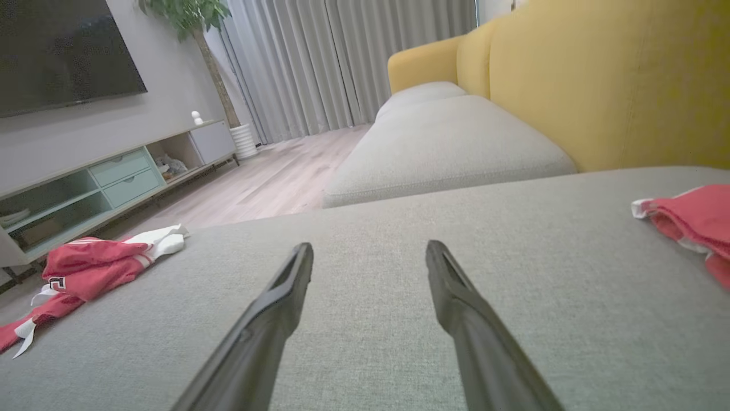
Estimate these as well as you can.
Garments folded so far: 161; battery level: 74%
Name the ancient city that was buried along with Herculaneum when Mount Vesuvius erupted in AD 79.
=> Pompeii was buried along with Herculaneum in that eruption.
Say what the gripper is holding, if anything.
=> Nothing
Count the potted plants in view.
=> There is one potted plant in view.
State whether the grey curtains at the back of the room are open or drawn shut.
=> Drawn shut
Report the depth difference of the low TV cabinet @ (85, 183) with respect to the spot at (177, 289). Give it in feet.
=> 4.5 feet
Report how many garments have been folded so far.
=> 161 garments
